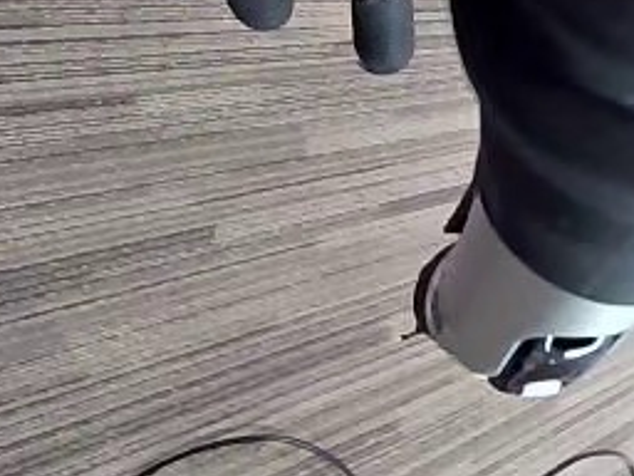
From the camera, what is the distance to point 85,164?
64.3cm

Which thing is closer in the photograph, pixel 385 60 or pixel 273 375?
pixel 385 60

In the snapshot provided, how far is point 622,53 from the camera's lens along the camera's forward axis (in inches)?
2.35

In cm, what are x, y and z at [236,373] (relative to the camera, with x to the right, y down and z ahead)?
(-6.8, 12.4, 75.1)

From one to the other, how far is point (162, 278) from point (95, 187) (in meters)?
0.098

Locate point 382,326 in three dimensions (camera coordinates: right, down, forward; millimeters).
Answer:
(73, 95, 821)

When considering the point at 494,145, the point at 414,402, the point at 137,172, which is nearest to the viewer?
the point at 494,145

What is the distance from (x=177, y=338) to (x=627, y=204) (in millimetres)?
671

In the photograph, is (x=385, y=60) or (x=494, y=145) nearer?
(x=494, y=145)

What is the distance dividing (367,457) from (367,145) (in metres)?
0.342

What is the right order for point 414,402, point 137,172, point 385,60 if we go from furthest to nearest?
point 414,402, point 137,172, point 385,60

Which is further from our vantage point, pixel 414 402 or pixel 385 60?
pixel 414 402

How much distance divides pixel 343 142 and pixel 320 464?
33.5 centimetres

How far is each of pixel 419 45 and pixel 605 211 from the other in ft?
2.374

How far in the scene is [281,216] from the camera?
0.733 m

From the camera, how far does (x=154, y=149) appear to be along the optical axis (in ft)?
2.179

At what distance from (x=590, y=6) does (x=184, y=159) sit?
0.634m

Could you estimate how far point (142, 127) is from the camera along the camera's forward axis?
2.151 ft

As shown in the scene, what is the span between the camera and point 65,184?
0.640m

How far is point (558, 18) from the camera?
0.062m

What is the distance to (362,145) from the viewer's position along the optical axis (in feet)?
2.484

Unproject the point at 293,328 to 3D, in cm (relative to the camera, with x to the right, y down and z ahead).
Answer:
(-1.8, 8.8, 76.8)

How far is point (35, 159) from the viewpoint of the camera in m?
0.626
